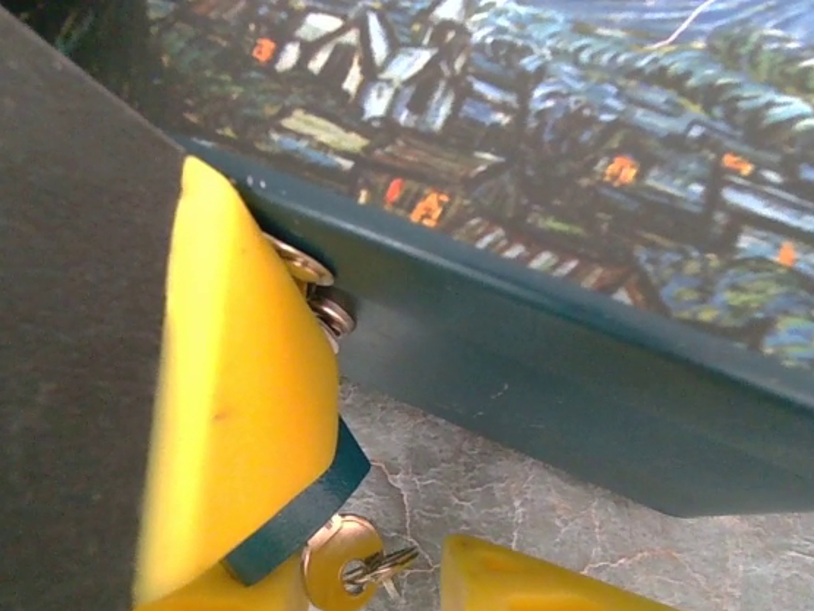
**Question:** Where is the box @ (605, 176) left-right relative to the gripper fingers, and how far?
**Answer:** Right by 0.8 in

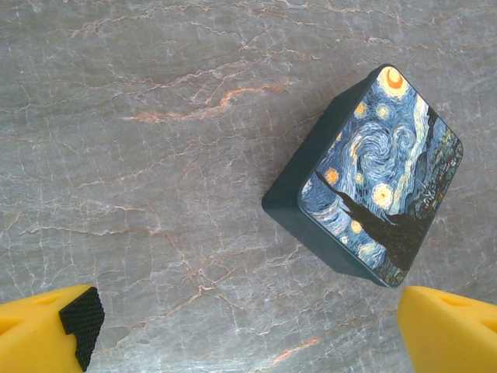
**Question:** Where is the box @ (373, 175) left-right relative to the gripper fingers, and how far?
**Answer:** Right by 4.3 in

